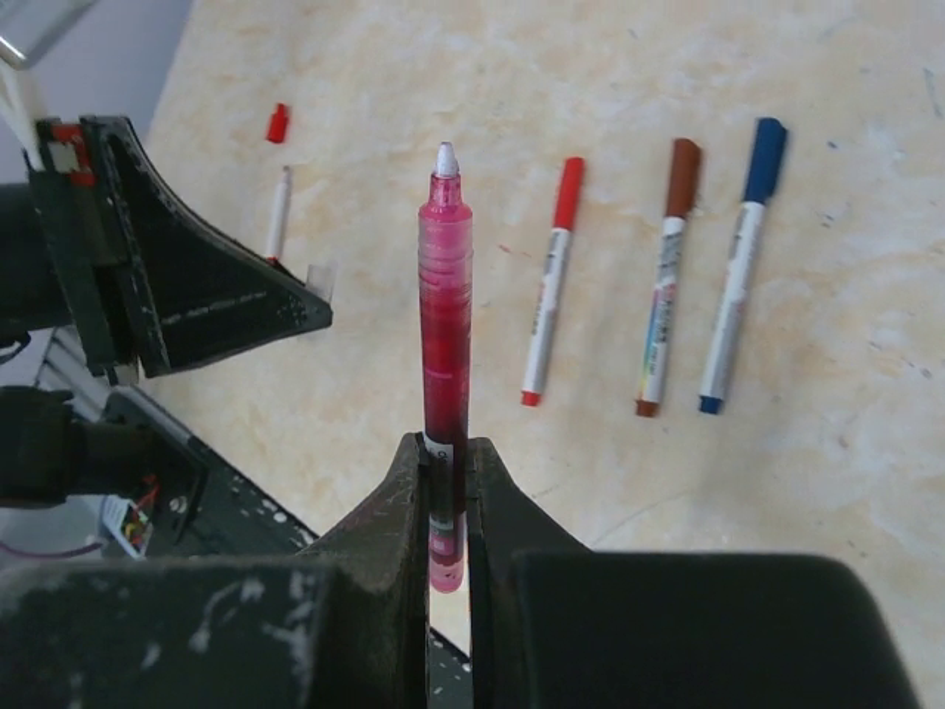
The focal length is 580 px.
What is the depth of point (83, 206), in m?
0.200
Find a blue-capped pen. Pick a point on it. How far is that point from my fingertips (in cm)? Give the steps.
Where the fingertips would meet: pixel (457, 437), depth ≈ 14.9 cm
Blue-capped pen: pixel (772, 133), depth ≈ 26.5 cm
Forward = object depth - fingertip depth = 26.5 - 14.9 = 11.6 cm
Right of the fingertips ≈ 14.3 cm
Down from the fingertips ≈ -12.4 cm
Distance = sqrt(forward^2 + right^2 + down^2) = sqrt(11.6^2 + 14.3^2 + (-12.4)^2) = 22.2 cm
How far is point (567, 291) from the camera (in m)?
0.323
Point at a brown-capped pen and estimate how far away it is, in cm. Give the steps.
Position in the image: (687, 155)
Edge pixels: (649, 417), (689, 139)
Size in pixels = sqrt((689 - 649)^2 + (417 - 139)^2) = 281 px
Physical size ≈ 14.0 cm
Depth = focal length * physical size / size in pixels = 580 * 14.0 / 281 = 28.9 cm
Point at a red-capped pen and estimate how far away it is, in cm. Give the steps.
Position in the image: (569, 192)
Edge pixels: (529, 406), (575, 157)
Size in pixels = sqrt((575 - 529)^2 + (406 - 157)^2) = 253 px
Physical size ≈ 14.1 cm
Depth = focal length * physical size / size in pixels = 580 * 14.1 / 253 = 32.3 cm
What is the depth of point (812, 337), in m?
0.251
